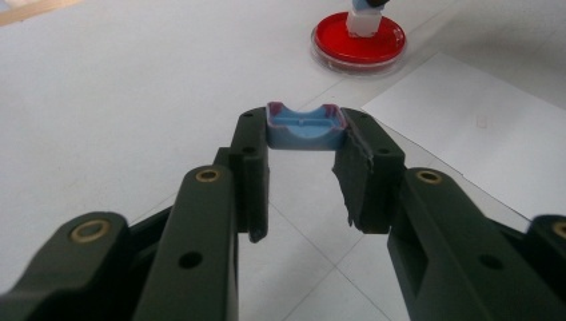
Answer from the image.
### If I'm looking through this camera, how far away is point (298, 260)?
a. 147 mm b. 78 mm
a.

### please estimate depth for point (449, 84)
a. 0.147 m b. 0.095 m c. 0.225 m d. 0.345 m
c.

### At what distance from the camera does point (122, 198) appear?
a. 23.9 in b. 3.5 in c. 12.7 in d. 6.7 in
d.

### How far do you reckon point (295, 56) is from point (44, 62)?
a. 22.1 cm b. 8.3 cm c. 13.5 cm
a.

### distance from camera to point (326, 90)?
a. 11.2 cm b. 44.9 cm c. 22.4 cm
c.

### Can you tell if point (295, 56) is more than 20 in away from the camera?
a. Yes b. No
b.

